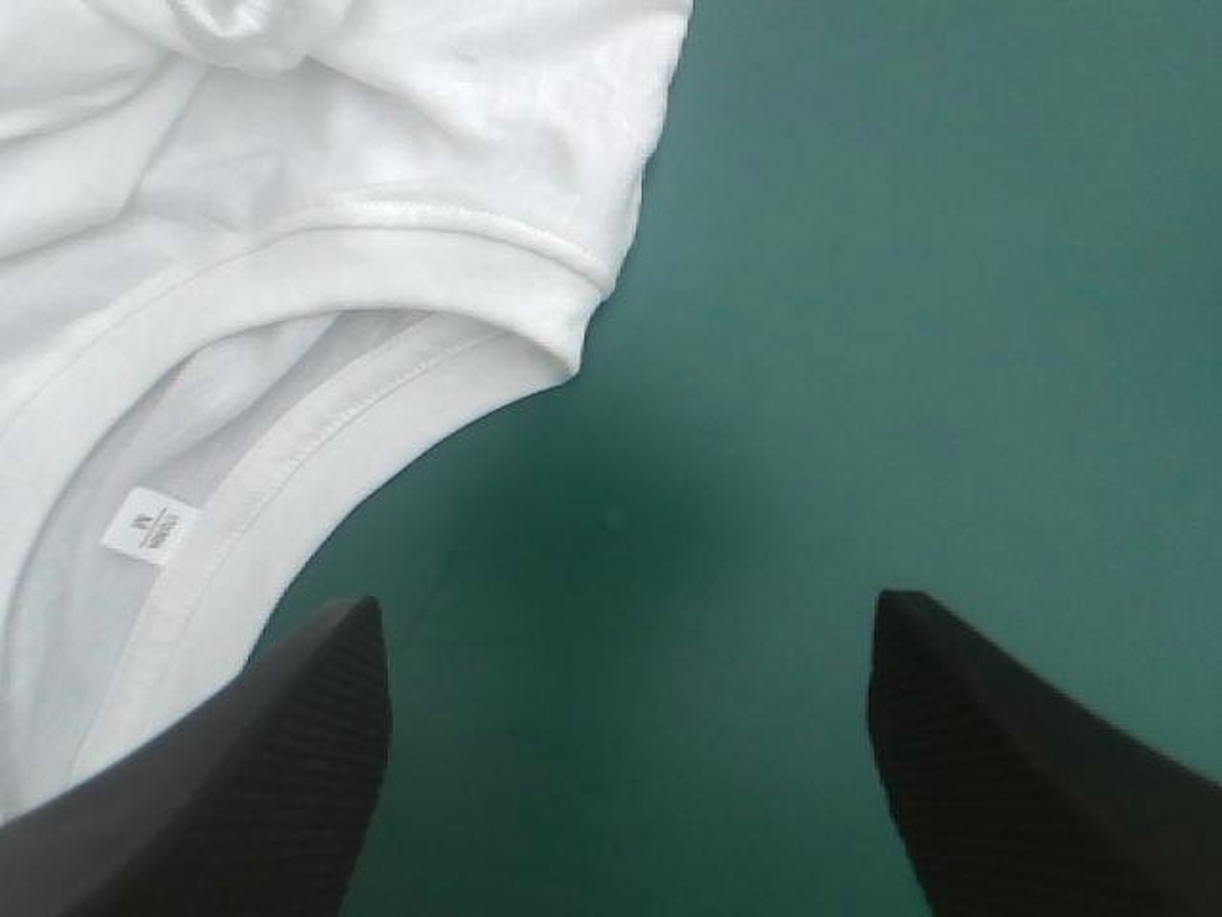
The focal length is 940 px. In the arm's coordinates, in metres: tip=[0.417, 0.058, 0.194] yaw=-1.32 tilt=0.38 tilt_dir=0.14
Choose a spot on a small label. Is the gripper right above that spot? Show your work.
Small label: pixel (151, 526)
Spot straight below the gripper: (593, 553)
Gap right in the image ≈ -0.104 m
Gap up in the image ≈ 0.005 m
Image right, in the arm's axes = (cos(yaw), sin(yaw)) = (cos(-1.32), sin(-1.32)) = (0.248, -0.969)
Image up, in the arm's axes = (-sin(yaw), cos(yaw)) = (0.969, 0.248)
Move = gap right × image right + gap up × image up = -0.104 × (0.248, -0.969) + 0.005 × (0.969, 0.248) = (-0.021, 0.102) m
Goal = tip + move = (0.417, 0.058) + (-0.021, 0.102) = (0.396, 0.160) m
Distance to move = √((-0.021)² + 0.102²) = 0.104 m
Lined up (within 0.02 m)? 0.104 ≥ 0.02, so no
